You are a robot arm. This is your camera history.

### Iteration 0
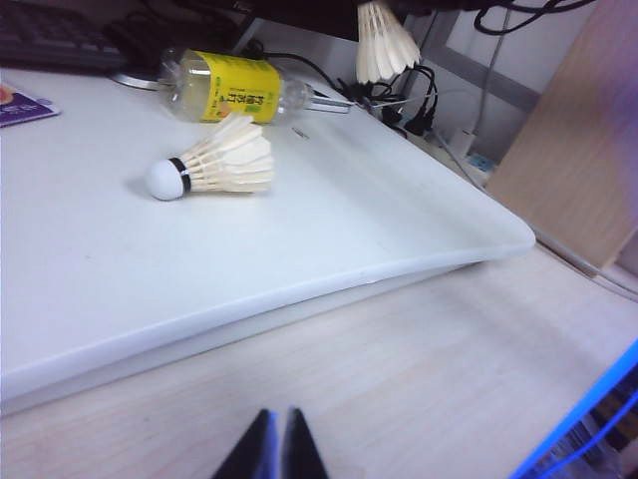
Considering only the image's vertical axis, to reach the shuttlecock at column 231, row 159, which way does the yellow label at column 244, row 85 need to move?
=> down
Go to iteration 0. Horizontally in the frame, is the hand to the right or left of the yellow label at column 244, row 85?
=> right

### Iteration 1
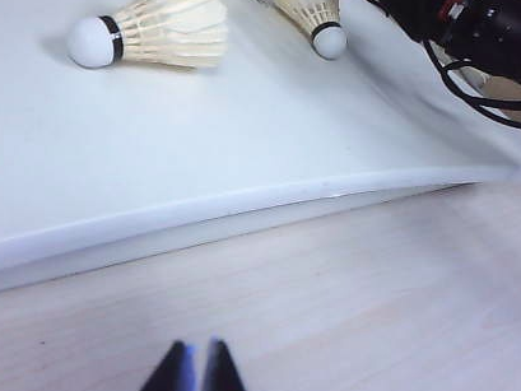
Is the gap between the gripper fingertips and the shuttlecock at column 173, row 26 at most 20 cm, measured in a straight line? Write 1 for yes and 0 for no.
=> 0
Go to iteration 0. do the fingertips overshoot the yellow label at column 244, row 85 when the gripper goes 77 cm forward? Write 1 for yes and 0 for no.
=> 1
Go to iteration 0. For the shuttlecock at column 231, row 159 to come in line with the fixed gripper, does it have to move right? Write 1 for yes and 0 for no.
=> 1
